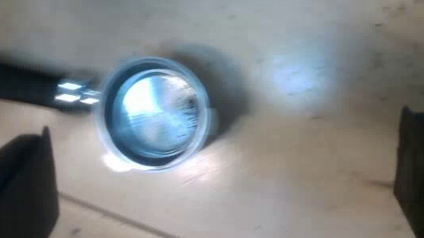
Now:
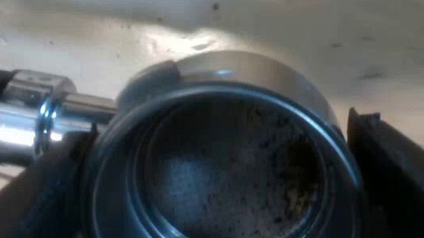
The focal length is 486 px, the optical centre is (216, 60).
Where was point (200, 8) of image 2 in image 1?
[197, 66]
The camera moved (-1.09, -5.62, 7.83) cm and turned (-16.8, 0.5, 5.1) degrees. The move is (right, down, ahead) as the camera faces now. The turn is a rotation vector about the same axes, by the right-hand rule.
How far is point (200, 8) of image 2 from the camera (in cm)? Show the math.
Match in image 1: (197, 66)
Lens distortion: small
Without the rotation = (197, 66) rotated by (16.8, -0.5, -5.1) degrees = (186, -78)
Disparity in y = -78 - 8 = -86 px
Pixels from centre = -78 - 60 = -138 px
Depth = (focal length * move down - pixels from centre * move ahead) / disparity = (486 * (-5.62) - (-138) * 7.83) / (-86) = (-2731.32 - (-1080.54)) / (-86) = -1650.78 / (-86) = 19.2 cm
